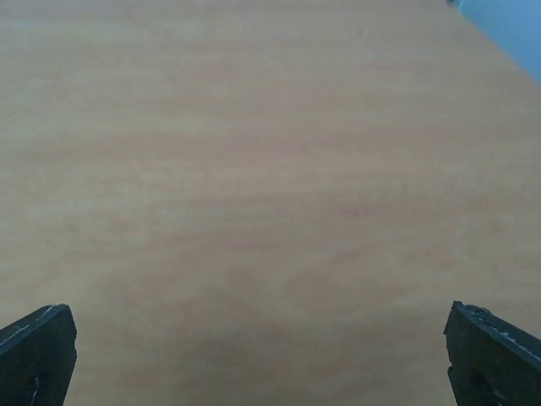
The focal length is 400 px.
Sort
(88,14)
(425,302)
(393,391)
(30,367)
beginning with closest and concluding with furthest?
(30,367) < (393,391) < (425,302) < (88,14)

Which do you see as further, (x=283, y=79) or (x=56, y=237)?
(x=283, y=79)

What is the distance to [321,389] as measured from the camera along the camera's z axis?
14.4cm

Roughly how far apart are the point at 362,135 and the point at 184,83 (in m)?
0.125

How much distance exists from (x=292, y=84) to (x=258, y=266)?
15.1 centimetres

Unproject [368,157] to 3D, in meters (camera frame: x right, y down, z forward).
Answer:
(0.055, -0.026, 0.230)

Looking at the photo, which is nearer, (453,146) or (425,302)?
(425,302)

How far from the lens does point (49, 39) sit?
0.308m

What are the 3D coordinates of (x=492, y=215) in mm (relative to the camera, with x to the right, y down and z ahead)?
(111, 6, 205)

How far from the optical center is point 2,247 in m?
0.175

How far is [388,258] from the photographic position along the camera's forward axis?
0.183 meters

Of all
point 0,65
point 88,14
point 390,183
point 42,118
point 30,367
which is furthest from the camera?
point 88,14

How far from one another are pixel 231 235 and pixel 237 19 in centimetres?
23.6

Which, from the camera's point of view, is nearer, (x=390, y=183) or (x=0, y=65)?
(x=390, y=183)

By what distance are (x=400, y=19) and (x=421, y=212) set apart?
0.780 ft

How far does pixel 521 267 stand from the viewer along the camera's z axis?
0.603ft

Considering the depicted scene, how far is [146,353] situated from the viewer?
0.486 feet

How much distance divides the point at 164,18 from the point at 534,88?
0.296 m

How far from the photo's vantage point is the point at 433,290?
0.173m

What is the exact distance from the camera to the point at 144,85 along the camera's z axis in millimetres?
269

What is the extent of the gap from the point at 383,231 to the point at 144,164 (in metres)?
0.129

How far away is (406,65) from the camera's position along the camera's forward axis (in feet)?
1.004

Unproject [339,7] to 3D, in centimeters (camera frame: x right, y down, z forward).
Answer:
(6.5, -18.4, 37.5)
